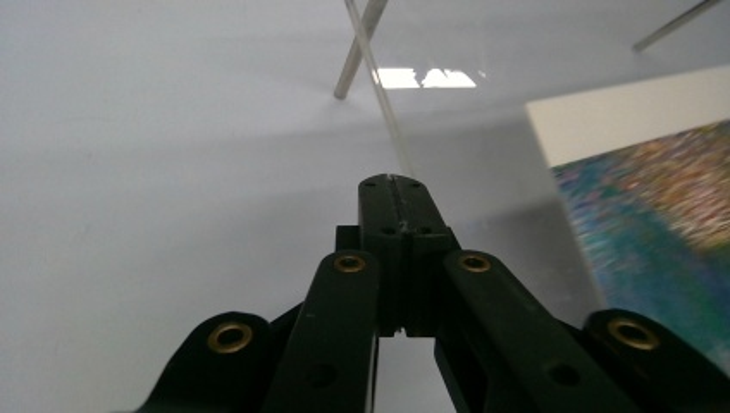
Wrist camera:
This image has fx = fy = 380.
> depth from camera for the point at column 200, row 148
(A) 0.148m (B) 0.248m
(A)
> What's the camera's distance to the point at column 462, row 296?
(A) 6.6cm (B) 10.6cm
(A)
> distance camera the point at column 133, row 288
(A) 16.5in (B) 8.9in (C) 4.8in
(C)
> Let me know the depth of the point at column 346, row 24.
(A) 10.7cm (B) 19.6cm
(B)
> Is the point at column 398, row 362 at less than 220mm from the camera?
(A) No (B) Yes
(B)
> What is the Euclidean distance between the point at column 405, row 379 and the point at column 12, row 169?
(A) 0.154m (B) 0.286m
(A)
